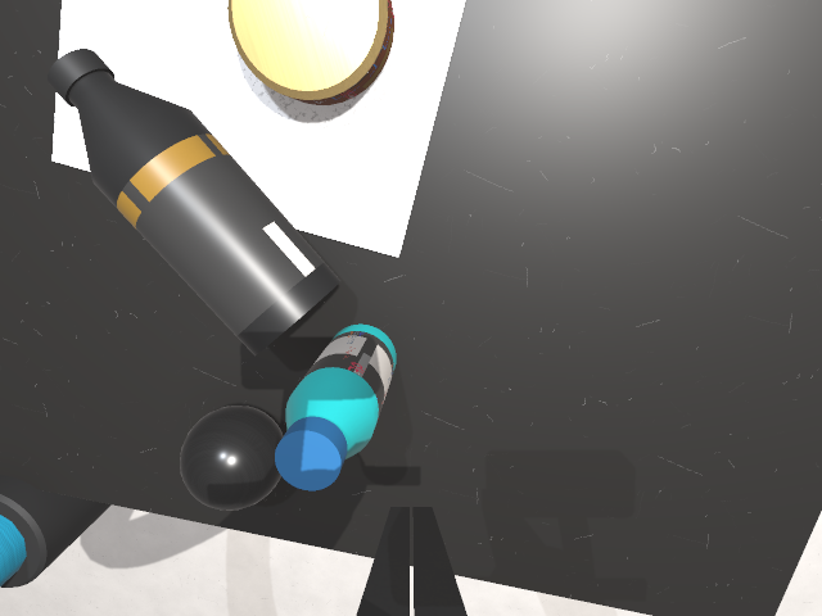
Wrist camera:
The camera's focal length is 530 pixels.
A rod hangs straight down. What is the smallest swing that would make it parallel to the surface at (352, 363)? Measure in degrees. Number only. 0
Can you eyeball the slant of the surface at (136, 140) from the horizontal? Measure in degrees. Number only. 23
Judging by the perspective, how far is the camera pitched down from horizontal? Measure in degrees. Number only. 74
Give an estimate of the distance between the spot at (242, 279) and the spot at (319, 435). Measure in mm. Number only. 99
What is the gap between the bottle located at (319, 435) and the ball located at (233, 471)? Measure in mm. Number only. 44
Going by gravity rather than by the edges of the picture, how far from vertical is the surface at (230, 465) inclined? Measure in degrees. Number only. 60
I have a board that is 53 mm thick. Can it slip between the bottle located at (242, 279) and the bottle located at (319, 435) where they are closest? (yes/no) no
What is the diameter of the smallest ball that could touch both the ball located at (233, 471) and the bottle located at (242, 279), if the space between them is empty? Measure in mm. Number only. 46
